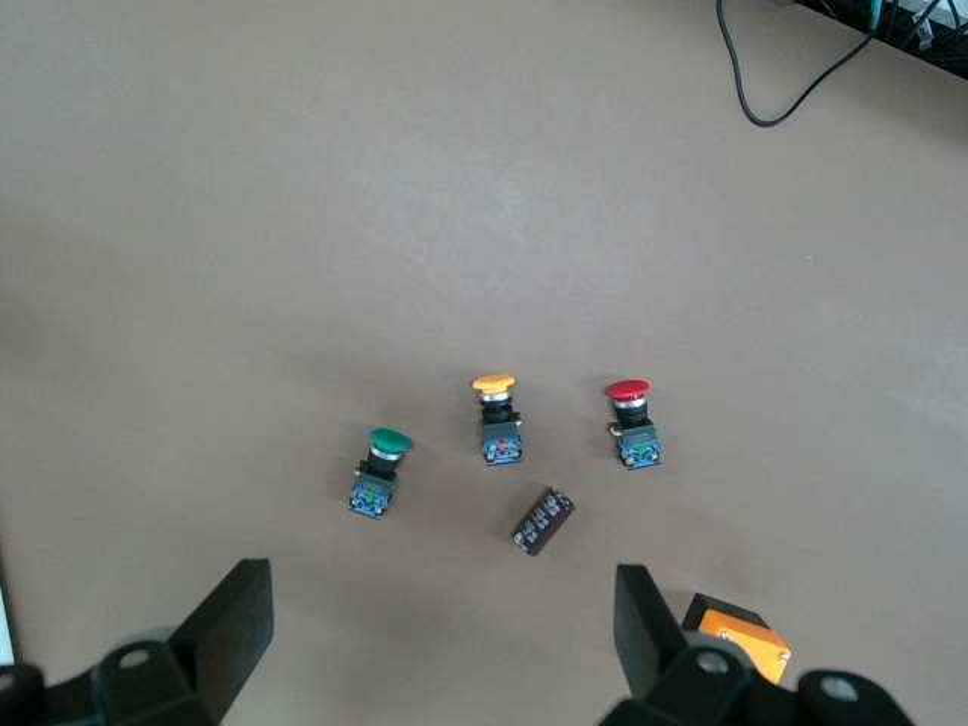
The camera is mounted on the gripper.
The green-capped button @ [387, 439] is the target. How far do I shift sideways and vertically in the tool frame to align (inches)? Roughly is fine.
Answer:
left 3 / down 2
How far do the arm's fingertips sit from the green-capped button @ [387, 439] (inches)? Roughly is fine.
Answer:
15
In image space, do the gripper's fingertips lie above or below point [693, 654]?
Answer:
above
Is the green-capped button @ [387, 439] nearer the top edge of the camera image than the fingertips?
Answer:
yes
